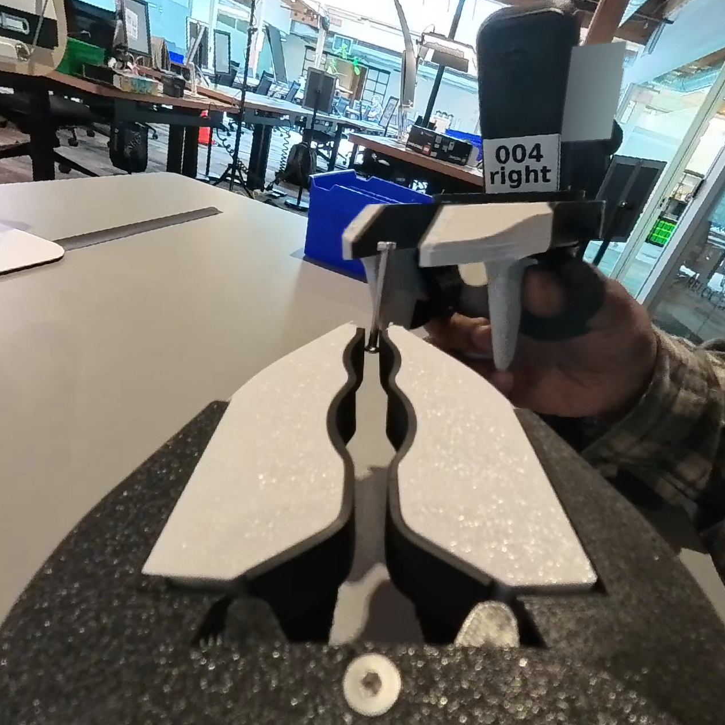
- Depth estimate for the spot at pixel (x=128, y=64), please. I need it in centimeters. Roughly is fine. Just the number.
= 277
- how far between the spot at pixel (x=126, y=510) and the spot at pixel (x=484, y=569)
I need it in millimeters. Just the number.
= 55
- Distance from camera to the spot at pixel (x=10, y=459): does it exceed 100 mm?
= yes
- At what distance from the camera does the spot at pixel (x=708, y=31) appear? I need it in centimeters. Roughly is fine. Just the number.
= 451
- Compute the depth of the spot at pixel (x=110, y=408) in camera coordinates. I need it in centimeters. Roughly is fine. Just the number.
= 28
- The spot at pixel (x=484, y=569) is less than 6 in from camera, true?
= yes
